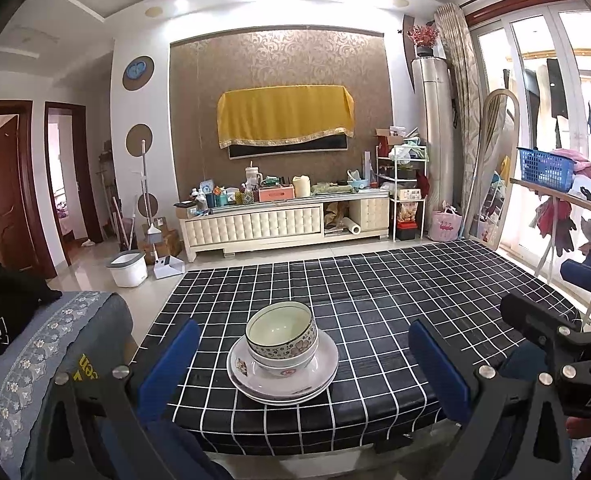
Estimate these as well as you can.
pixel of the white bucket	(127, 267)
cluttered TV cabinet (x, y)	(282, 221)
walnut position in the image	Walnut not visible
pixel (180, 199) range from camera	207.7cm
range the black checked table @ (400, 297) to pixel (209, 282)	53.3cm
